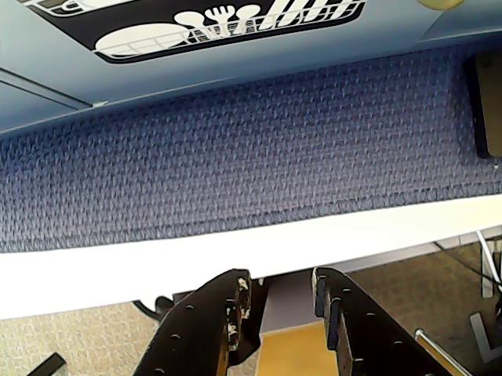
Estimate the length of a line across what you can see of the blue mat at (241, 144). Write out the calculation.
Physical size ≈ 8.3 cm
Opposite edges: (234, 86), (253, 225)
Size in the image = √((253 - 234)² + (225 - 86)²) = 140 px
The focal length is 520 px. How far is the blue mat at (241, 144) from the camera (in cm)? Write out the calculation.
Distance from the camera = focal length · physical size / size in the image = 520 · 8.3 / 140 = 30.8 cm
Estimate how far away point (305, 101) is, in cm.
29.9
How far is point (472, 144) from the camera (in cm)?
29.9
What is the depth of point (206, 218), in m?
0.308
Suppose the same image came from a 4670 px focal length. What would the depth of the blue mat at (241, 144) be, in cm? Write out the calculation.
Distance from the camera = focal length · physical size / size in the image = 4670 · 8.3 / 140 = 276.9 cm
